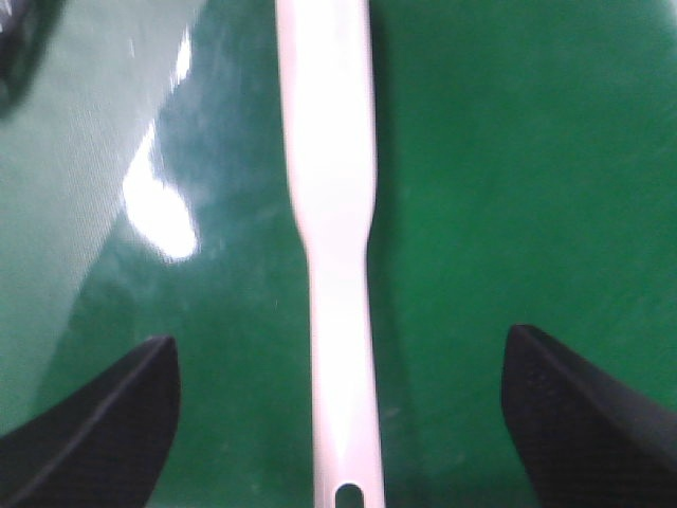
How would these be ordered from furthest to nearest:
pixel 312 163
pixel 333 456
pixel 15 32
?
pixel 15 32 → pixel 312 163 → pixel 333 456

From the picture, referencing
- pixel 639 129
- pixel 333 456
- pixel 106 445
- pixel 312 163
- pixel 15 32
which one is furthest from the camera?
pixel 639 129

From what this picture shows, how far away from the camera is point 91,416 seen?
0.082 m

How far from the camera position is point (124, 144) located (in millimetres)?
266

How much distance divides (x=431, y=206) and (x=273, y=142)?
9.0 centimetres

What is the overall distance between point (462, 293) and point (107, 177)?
193mm

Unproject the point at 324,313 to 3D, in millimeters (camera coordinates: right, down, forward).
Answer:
(-6, 30, 205)

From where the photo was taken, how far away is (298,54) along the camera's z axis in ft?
0.727

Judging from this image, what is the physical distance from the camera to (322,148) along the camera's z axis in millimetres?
218

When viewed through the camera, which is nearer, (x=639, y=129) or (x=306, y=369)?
(x=306, y=369)

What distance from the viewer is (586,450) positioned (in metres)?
0.077

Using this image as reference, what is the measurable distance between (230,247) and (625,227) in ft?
0.698

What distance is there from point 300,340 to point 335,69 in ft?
0.442

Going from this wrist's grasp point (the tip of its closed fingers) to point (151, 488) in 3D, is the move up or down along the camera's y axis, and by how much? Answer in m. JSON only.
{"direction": "down", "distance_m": 0.025}

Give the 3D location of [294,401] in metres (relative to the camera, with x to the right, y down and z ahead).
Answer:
(-0.023, 0.084, 0.268)

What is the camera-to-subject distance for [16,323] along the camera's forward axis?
0.846ft

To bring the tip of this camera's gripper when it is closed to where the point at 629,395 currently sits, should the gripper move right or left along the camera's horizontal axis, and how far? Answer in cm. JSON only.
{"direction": "right", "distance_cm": 5.1}

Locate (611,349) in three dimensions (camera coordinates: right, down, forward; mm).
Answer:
(146, 60, 282)

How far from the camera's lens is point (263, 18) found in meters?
0.276

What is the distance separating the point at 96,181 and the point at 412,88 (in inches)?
6.74

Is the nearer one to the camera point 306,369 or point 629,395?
point 629,395

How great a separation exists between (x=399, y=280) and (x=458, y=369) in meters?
0.056

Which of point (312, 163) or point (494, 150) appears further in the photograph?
point (494, 150)

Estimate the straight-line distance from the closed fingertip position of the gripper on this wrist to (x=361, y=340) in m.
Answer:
0.087

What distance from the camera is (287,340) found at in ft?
0.880

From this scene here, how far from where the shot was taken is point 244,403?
0.871ft

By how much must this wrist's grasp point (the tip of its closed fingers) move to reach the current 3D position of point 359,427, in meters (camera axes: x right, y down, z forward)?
(0.007, 0.040, 0.073)
